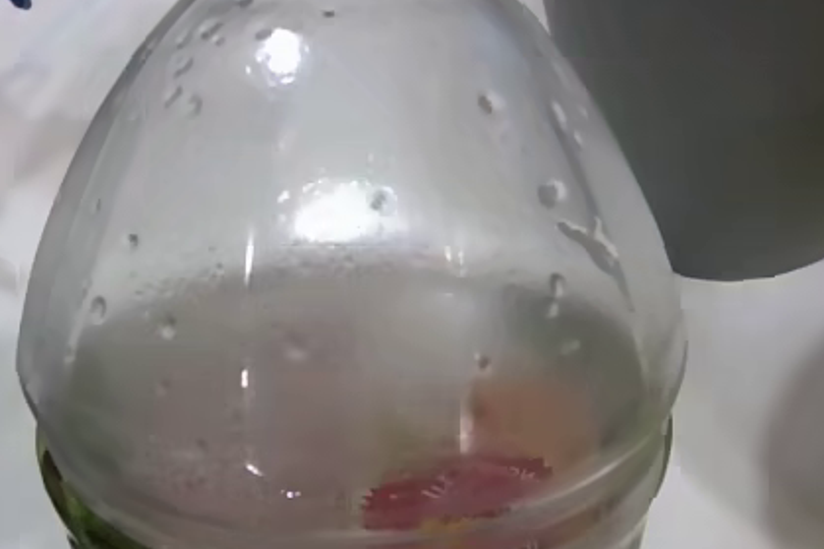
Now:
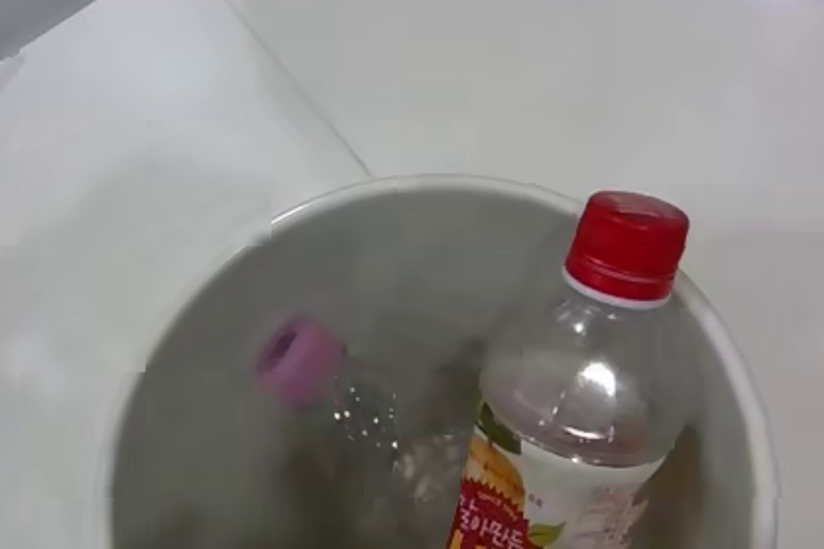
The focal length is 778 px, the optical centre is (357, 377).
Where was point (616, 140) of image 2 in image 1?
out of view
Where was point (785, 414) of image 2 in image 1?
out of view
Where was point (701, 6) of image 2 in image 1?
out of view
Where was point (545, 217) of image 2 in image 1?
out of view
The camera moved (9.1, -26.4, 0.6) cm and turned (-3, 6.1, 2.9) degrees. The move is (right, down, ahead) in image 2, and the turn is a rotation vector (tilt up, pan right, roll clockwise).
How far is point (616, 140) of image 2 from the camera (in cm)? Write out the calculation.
Match in image 1: out of view, so can't triangulate
Estimated depth ≈ 52.8 cm
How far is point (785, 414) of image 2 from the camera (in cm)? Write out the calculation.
Match in image 1: out of view, so can't triangulate
Estimated depth ≈ 43.6 cm
